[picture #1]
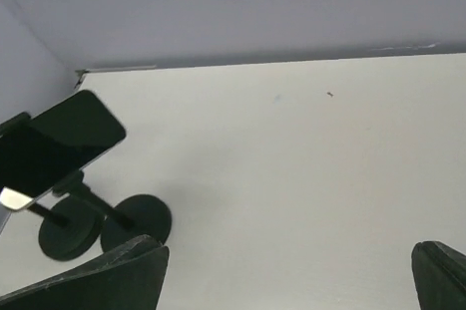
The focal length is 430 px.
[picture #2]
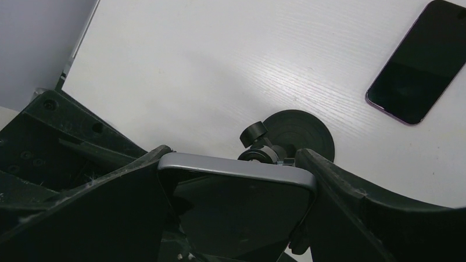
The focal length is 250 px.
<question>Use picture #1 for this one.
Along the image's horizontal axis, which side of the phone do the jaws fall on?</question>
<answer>Right</answer>
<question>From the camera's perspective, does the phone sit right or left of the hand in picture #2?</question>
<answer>Right</answer>
